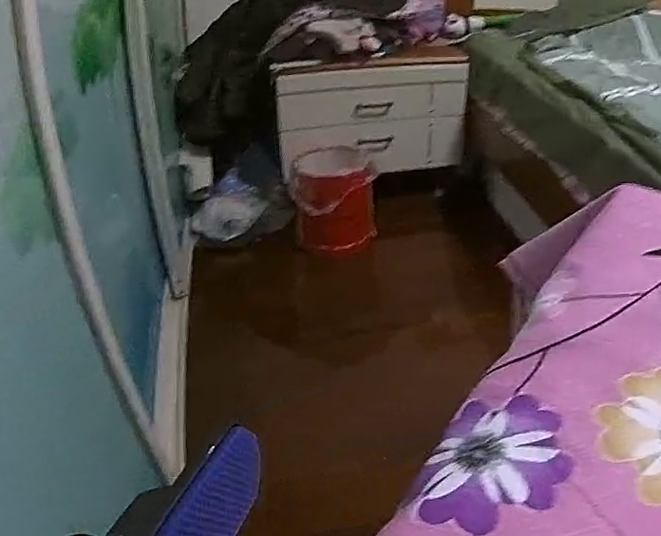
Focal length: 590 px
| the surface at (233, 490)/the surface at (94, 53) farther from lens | surface at (94, 53) |
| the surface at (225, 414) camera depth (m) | 1.3 |
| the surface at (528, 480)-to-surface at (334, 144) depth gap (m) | 1.5 |
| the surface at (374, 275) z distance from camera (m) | 1.6 |
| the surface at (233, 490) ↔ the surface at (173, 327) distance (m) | 1.4 |
